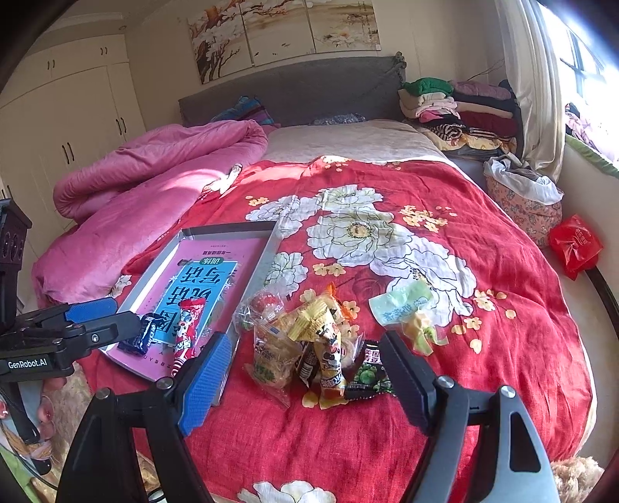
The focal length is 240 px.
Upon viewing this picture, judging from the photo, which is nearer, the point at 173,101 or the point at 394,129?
the point at 394,129

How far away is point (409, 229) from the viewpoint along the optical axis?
0.351m

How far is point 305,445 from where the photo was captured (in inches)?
6.60

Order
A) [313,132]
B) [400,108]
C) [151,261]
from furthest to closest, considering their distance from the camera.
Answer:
[400,108] > [313,132] > [151,261]

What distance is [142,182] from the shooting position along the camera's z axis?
0.680 metres

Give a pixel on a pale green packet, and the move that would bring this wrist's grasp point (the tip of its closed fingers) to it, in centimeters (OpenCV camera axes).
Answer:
(402, 308), offset (11.0, 0.7, 12.8)

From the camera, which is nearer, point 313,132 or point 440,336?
point 440,336

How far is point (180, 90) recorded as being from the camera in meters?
1.733

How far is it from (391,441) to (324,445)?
58 millimetres

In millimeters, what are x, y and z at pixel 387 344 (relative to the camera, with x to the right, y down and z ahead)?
(39, 36, 107)

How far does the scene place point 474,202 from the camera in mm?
412

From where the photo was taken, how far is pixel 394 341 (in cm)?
10.3

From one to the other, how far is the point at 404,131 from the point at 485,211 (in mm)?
977

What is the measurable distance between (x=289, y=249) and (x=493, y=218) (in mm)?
394

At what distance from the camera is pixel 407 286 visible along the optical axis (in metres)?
0.268

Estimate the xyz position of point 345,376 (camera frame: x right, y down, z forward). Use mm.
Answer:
(35, 96, 199)

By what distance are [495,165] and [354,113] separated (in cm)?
119.3

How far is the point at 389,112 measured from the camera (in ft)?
5.148
